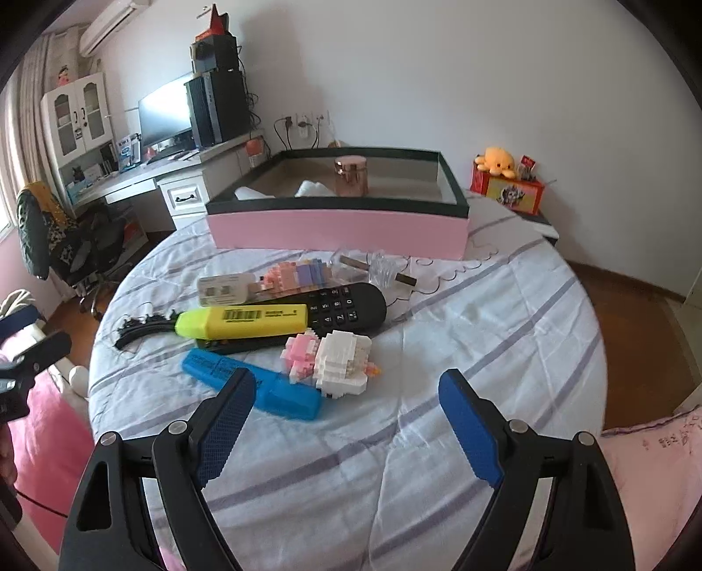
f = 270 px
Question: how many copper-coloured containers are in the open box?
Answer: There is one copper-coloured container in the box.

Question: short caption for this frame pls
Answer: Gripper over small items in a bedroom

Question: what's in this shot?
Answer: A gripper is open over a striped white cloth holding a remote, a yellow highlighter, a blue pen-like item, small block figures and an open pink-sided box, with a computer desk behind.

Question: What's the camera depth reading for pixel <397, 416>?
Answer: Around 14.2cm.

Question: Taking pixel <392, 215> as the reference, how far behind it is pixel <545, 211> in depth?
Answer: Around 89.9cm.

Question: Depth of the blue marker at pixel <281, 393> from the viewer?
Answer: Around 14.4cm.

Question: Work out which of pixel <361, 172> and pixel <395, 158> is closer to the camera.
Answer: Pixel <361, 172>.

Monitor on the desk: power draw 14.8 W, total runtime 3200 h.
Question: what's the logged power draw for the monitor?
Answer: The monitor's power draw is 14.8 W.

